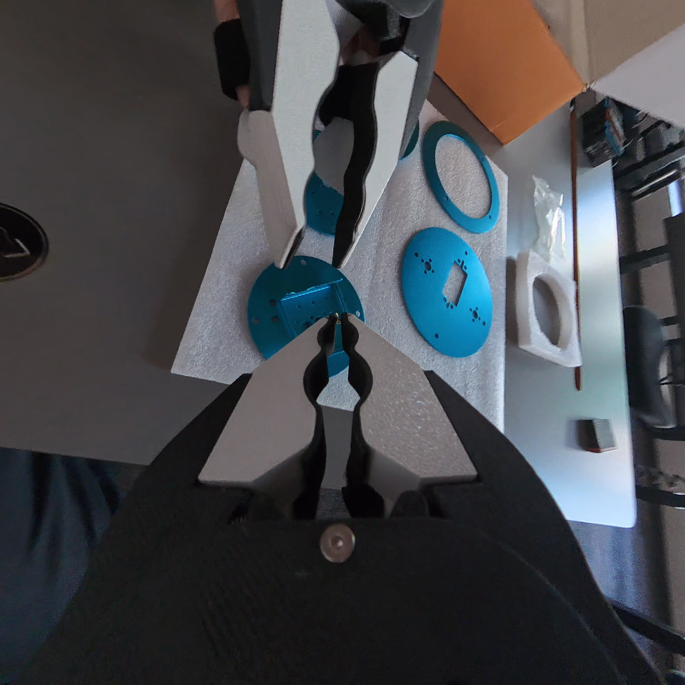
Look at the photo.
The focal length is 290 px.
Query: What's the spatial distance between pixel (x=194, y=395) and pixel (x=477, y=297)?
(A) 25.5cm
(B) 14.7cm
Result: (A)
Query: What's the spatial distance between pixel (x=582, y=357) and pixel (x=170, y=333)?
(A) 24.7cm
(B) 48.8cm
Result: (B)
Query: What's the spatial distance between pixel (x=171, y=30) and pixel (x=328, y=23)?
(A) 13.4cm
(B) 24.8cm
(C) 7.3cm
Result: (A)
